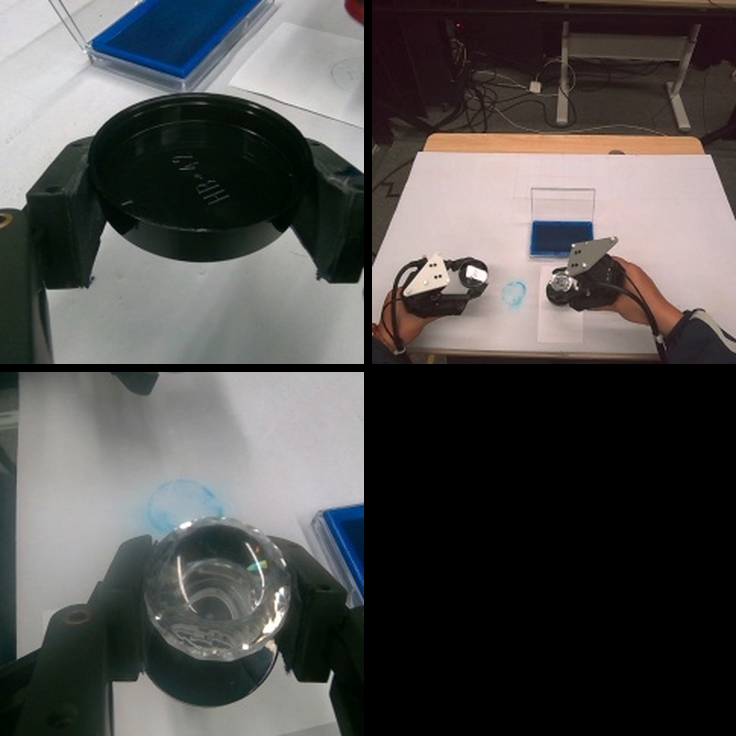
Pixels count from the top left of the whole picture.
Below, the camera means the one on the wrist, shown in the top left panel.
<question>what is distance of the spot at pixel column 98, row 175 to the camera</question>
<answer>9.4 cm</answer>
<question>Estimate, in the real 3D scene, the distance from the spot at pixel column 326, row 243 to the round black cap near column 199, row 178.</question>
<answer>4.2 cm</answer>
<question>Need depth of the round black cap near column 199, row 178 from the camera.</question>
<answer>10.8 cm</answer>
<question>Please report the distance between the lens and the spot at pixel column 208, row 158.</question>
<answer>11.6 cm</answer>
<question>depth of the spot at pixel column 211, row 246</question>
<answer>7.9 cm</answer>
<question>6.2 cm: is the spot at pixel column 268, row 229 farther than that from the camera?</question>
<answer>yep</answer>
